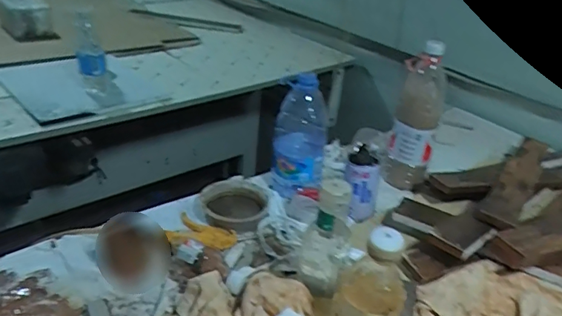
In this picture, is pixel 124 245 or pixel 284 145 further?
pixel 284 145

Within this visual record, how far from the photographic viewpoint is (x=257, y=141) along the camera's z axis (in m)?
2.154

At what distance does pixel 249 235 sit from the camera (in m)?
0.867

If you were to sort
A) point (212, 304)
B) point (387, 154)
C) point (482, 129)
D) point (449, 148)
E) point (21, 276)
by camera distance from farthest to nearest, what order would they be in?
point (482, 129), point (449, 148), point (387, 154), point (21, 276), point (212, 304)

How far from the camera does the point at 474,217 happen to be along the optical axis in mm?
822

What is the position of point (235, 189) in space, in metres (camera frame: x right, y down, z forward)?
(-0.090, 0.061, 0.956)

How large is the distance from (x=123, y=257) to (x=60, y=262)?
0.339ft

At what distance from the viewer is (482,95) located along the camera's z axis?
54.00 inches

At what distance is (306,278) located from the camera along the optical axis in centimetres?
68.9

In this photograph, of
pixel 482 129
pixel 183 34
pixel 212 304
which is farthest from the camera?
pixel 183 34

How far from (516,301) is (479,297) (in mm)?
53

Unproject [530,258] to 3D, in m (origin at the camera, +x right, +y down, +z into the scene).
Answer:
(0.371, 0.150, 0.721)

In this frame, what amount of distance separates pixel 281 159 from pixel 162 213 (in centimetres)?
25.7

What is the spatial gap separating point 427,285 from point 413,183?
340 mm

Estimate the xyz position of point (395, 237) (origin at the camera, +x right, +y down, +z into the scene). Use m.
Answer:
(0.129, 0.089, 0.543)

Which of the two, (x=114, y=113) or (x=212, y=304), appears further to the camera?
(x=114, y=113)

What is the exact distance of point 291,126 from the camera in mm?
927

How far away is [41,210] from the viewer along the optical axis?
1668mm

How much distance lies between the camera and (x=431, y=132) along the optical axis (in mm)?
984

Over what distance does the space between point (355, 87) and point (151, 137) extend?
0.739 meters

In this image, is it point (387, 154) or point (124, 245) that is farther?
point (387, 154)

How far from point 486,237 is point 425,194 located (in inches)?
9.44

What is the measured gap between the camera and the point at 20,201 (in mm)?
1372
